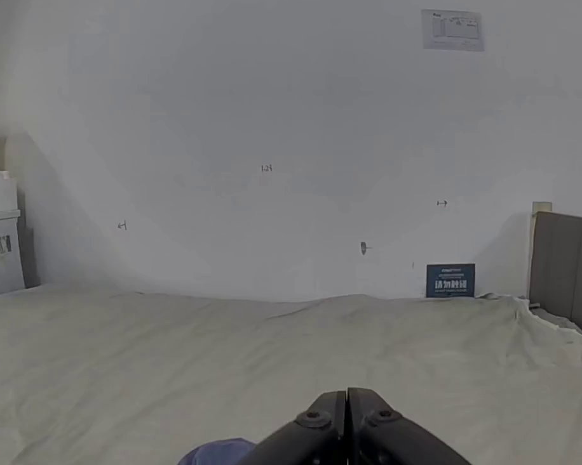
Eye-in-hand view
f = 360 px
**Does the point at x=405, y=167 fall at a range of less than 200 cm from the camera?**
Yes

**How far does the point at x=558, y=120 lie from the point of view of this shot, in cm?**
101.5 cm

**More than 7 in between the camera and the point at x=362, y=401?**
No

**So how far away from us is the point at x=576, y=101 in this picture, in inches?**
38.8 in

